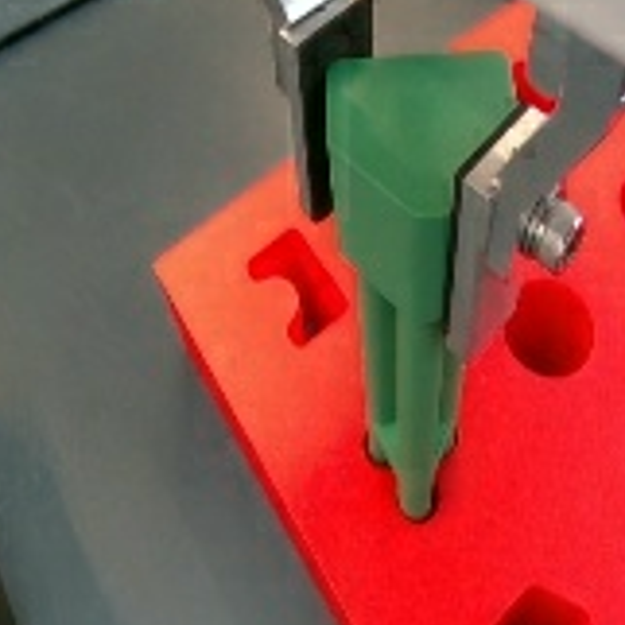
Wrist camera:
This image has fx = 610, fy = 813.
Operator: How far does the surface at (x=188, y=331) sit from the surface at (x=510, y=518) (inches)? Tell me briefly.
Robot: Close to 5.5in.
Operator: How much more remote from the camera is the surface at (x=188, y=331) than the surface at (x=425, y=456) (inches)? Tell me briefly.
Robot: That's about 3.1in.
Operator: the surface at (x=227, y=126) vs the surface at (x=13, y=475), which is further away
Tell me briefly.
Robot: That would be the surface at (x=227, y=126).
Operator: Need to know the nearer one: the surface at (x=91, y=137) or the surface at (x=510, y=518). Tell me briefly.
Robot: It's the surface at (x=510, y=518).
